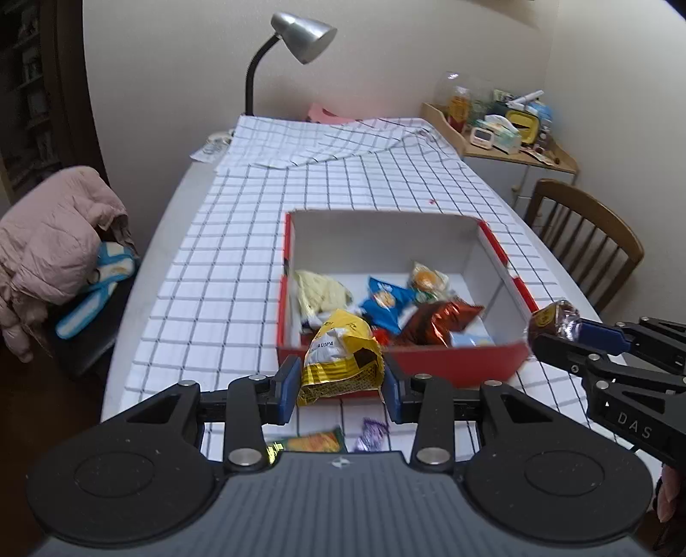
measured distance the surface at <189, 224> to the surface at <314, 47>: 554 mm
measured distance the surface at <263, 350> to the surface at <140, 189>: 1098 mm
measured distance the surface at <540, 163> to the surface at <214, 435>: 1237 mm
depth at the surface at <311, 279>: 410 mm
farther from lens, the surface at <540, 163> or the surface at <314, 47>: the surface at <540, 163>
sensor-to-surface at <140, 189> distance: 1075 mm
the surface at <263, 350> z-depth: 377 mm
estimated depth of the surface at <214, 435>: 292 mm
